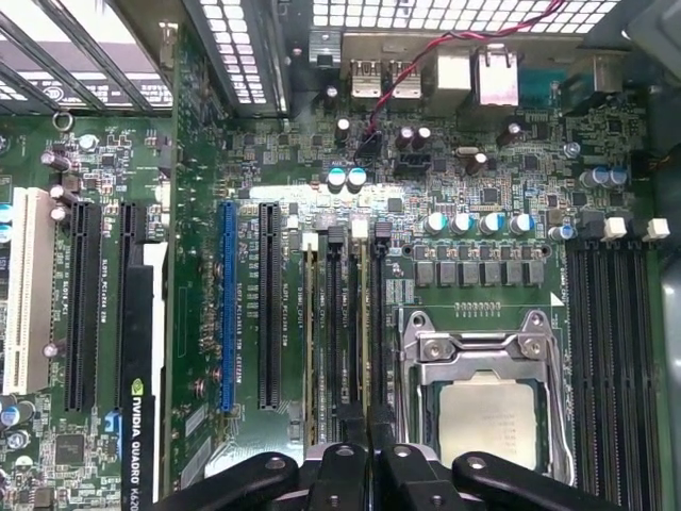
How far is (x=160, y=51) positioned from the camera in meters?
0.141

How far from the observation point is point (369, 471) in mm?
118

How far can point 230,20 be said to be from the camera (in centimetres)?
12.7

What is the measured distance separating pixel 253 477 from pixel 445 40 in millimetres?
167

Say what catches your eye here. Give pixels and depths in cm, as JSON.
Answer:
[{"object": "motherboard", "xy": [467, 171], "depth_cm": 19.8}, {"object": "processor socket", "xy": [490, 410], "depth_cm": 18.4}]

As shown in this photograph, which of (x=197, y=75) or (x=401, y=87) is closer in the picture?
(x=197, y=75)

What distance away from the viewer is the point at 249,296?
18.9 centimetres

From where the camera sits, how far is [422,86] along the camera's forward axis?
188mm

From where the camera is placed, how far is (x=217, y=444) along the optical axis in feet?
0.563

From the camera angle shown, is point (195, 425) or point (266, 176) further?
point (266, 176)

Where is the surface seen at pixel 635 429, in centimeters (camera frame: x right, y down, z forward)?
(13.6, 7.8, 19.1)

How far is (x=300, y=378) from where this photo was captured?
18.7 centimetres

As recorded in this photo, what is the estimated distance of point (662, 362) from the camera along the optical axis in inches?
7.71

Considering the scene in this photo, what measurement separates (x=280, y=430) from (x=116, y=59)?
0.161m

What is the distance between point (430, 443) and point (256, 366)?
0.083 meters

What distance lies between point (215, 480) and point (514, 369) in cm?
14.0

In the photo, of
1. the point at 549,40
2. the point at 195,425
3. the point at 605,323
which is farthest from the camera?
the point at 605,323

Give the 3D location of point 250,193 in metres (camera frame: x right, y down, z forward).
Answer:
(-0.041, -0.031, 0.194)
